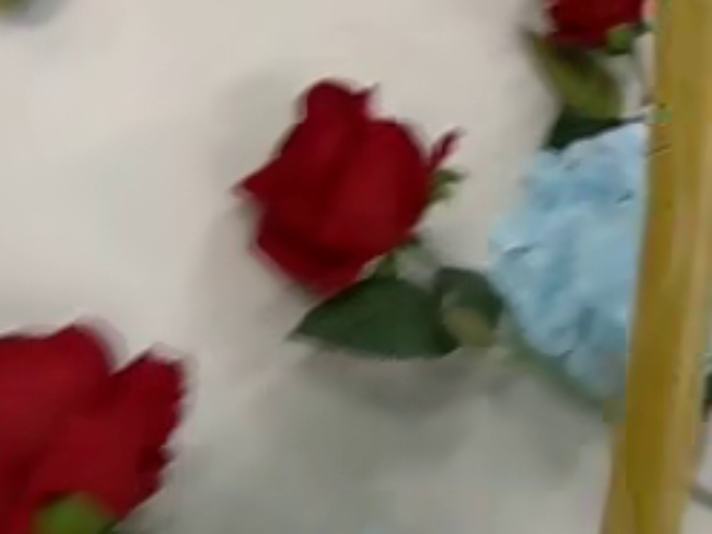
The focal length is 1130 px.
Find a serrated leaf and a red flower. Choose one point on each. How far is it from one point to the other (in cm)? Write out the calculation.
Serrated leaf: pixel (377, 317), depth: about 44.4 cm
Red flower: pixel (340, 188), depth: about 42.8 cm
Difference in the image plane: about 5.1 cm
Depth difference = 44.4 - 42.8 = 1.6 cm
Distance = sqrt(difference in the image plane^2 + depth difference^2) = sqrt(5.1^2 + 1.6^2) = 5.3 cm
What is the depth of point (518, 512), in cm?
48.8
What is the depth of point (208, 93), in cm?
49.1
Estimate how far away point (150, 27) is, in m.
0.489
